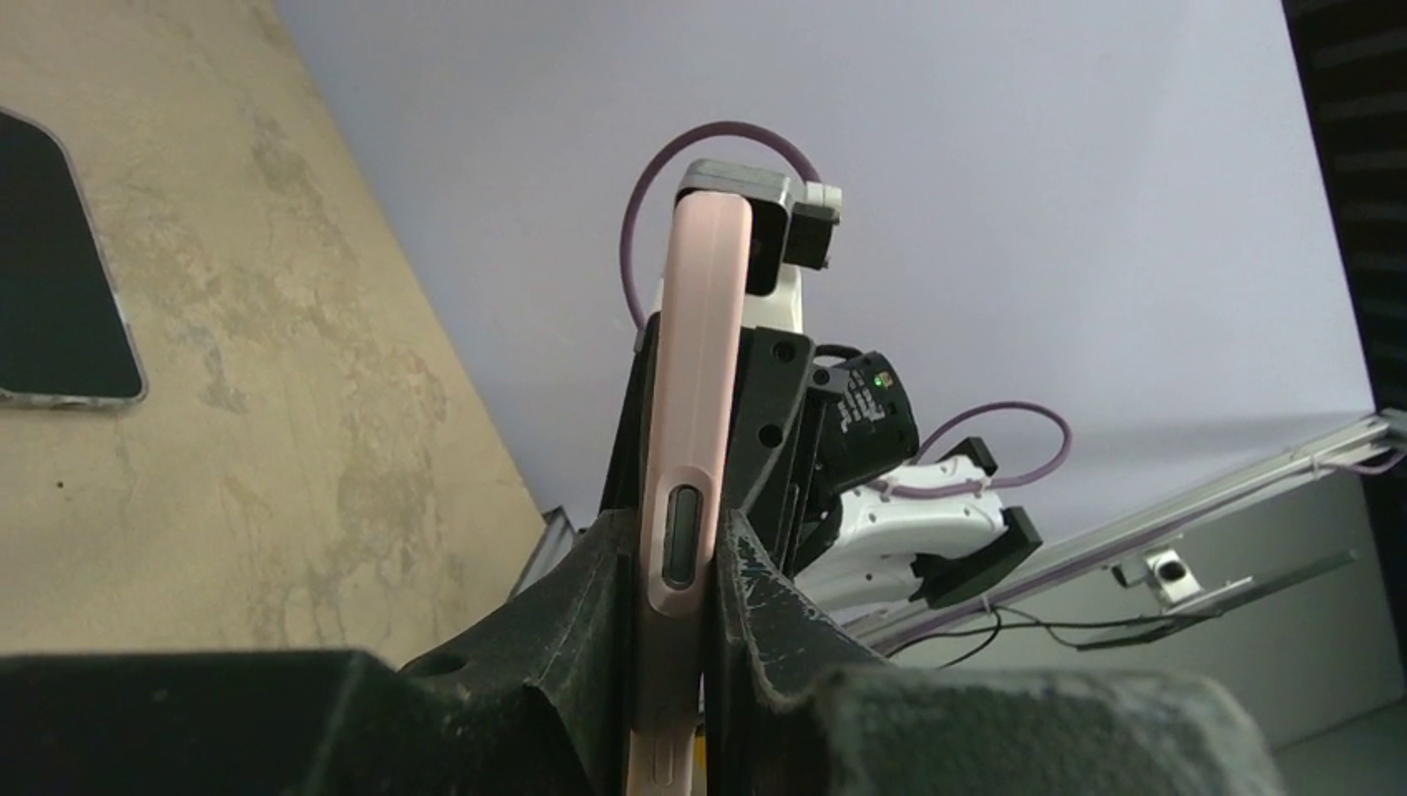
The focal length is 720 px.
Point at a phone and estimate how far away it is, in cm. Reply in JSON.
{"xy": [710, 232], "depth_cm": 10.5}
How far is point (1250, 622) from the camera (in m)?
2.670
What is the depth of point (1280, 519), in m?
2.549
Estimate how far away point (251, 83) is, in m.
0.579
